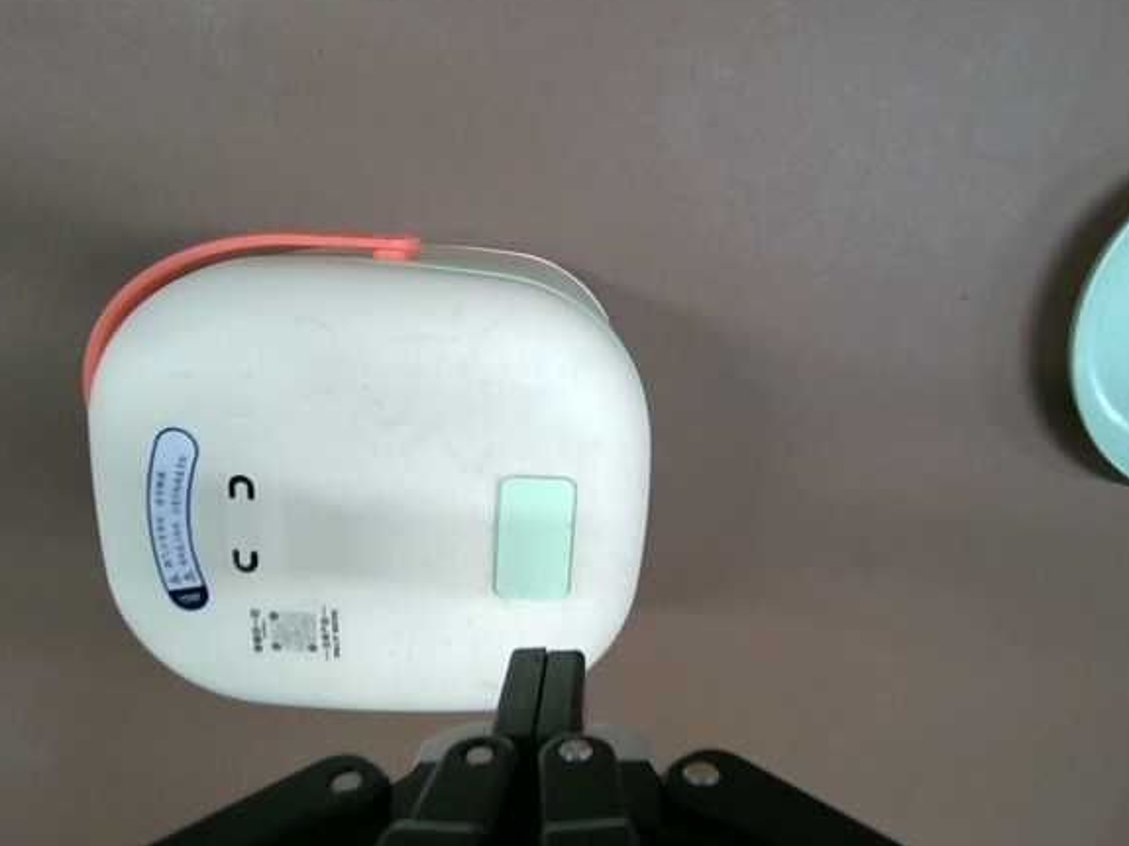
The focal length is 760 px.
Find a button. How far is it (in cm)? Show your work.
Position in the image: (535, 536)
Edges: (496, 535), (574, 540)
Apparent span = √((574 − 496)² + (540 − 535)²) = 78 px
True span ≈ 2.6 cm
Depth = focal length × true span / apparent span = 760 × 2.6 / 78 = 25.3 cm
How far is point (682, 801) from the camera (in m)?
0.100
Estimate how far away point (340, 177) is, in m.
0.388
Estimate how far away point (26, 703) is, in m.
0.465
